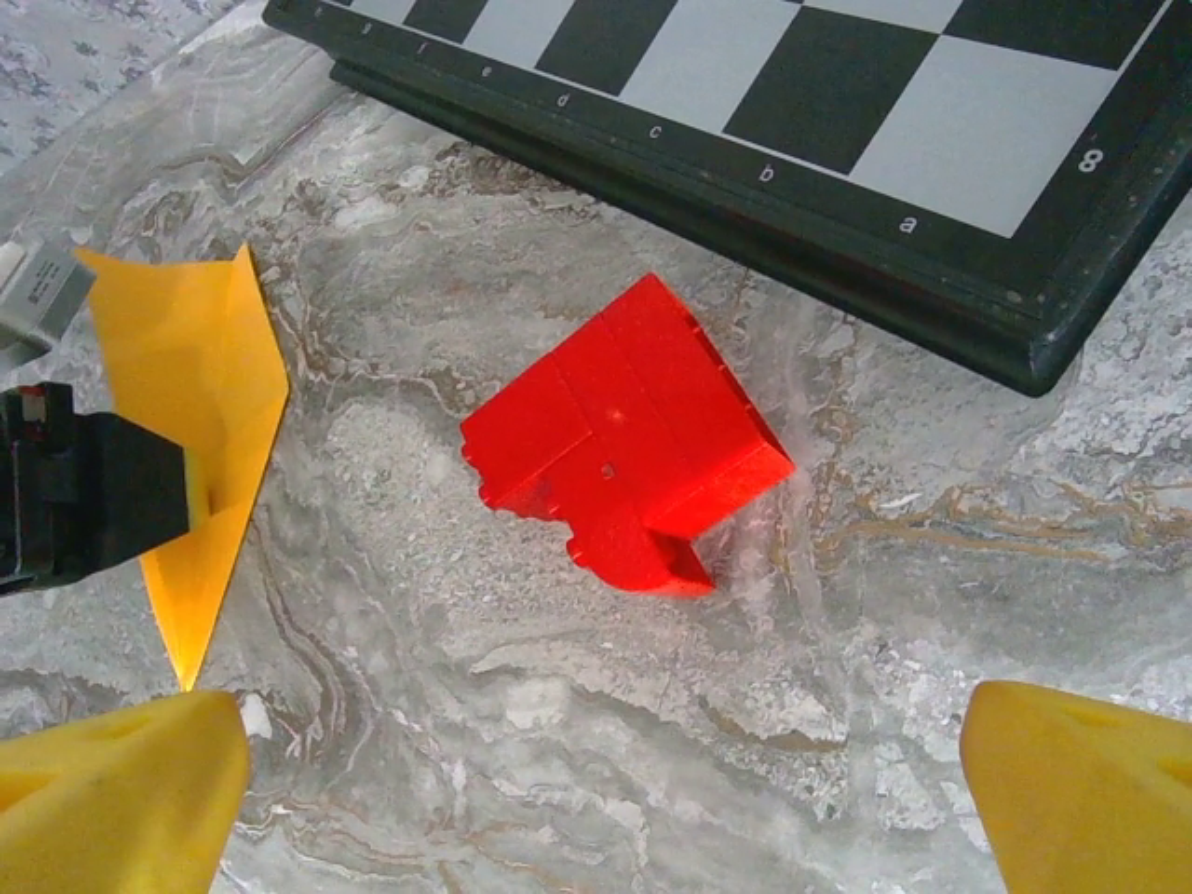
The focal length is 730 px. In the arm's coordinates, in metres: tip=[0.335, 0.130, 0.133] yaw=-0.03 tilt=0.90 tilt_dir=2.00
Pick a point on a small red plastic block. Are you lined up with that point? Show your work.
Small red plastic block: pixel (626, 433)
Where the gripper would land if lowered vertically: (823, 705)
Offset right in the picture ≈ -0.036 m
Offset up in the picture ≈ 0.071 m
Picture right, in the arm's axes = (cos(yaw), sin(yaw)) = (cos(-0.03), sin(-0.03)) = (1.000, -0.030)
Picture up, in the arm's axes = (-sin(yaw), cos(yaw)) = (0.030, 1.000)
Move = offset right × picture right + offset up × picture up = -0.036 × (1.000, -0.030) + 0.071 × (0.030, 1.000) = (-0.034, 0.072) m
Goal = tip + move = (0.335, 0.130) + (-0.034, 0.072) = (0.301, 0.202) m
Distance to move = √((-0.034)² + 0.072²) = 0.080 m
Lined up (within 0.02 m)? 0.080 ≥ 0.02, so no
